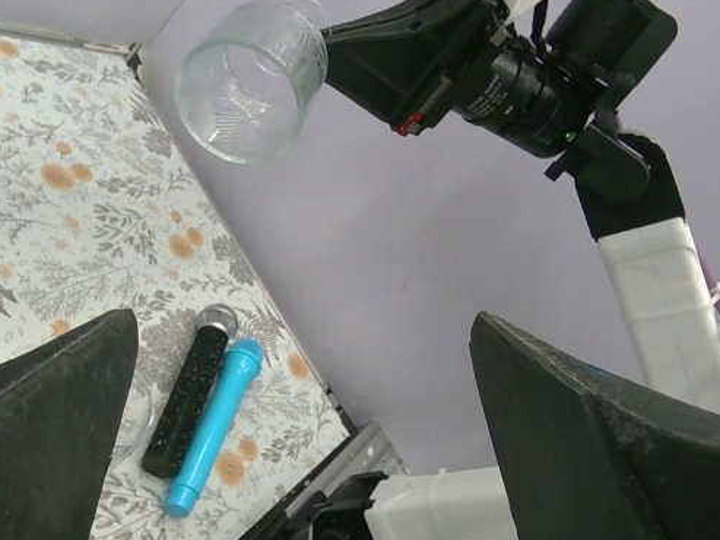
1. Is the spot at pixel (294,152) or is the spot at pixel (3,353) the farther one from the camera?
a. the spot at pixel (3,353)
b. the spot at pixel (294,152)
b.
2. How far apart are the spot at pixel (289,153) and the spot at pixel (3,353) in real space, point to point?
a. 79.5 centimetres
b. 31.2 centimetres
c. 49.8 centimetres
c.
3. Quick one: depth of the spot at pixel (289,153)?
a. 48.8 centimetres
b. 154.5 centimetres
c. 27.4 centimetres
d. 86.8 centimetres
d.
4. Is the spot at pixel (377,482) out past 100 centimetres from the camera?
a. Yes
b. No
b.
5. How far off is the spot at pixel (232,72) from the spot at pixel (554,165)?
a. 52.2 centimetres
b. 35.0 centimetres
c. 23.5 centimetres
c.
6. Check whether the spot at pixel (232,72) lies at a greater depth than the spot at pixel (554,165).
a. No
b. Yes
a.
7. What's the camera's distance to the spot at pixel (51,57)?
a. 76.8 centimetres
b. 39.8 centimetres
a.
